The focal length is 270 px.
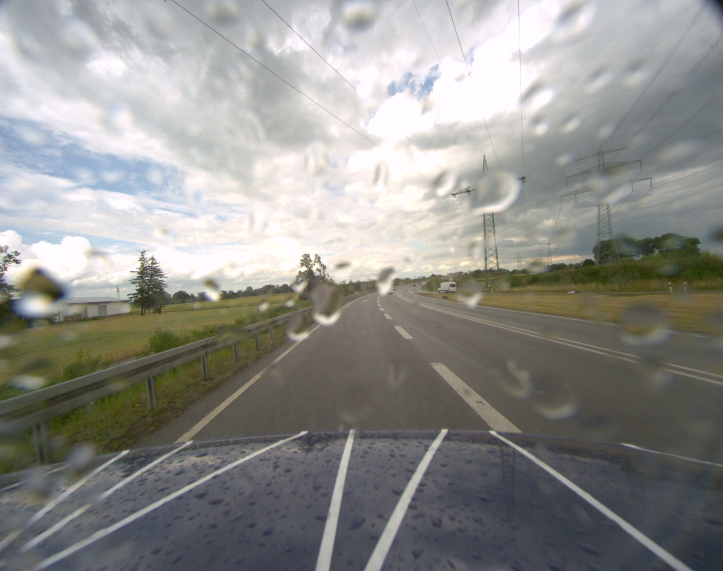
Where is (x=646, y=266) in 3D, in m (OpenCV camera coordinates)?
(42.55, -2.83, 42.29)

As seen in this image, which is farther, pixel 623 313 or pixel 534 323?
pixel 623 313

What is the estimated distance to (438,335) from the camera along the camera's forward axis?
9.59 meters

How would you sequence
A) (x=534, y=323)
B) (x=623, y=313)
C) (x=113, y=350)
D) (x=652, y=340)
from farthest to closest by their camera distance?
(x=113, y=350), (x=623, y=313), (x=534, y=323), (x=652, y=340)

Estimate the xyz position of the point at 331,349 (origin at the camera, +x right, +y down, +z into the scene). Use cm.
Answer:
(-90, 186, 783)

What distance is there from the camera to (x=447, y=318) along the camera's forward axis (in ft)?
48.8

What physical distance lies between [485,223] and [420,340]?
6539cm

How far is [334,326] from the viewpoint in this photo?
12.7 metres

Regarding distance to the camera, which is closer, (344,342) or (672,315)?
(344,342)

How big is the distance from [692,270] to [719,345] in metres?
47.0

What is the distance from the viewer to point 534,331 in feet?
32.9

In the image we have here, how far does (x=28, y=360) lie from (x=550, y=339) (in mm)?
33083

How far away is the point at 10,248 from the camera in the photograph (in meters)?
65.5

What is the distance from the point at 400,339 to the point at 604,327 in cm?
797

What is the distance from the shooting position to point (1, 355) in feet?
72.6

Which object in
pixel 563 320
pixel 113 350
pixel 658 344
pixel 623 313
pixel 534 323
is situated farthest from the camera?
pixel 113 350

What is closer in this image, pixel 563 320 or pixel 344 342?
pixel 344 342

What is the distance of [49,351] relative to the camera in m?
22.9

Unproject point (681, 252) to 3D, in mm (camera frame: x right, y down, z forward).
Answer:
(71141, -7227, 63388)

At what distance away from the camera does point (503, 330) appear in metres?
10.4

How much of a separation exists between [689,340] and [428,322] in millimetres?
8116

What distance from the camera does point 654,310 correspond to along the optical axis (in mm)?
15431

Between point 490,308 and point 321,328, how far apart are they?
13896 mm
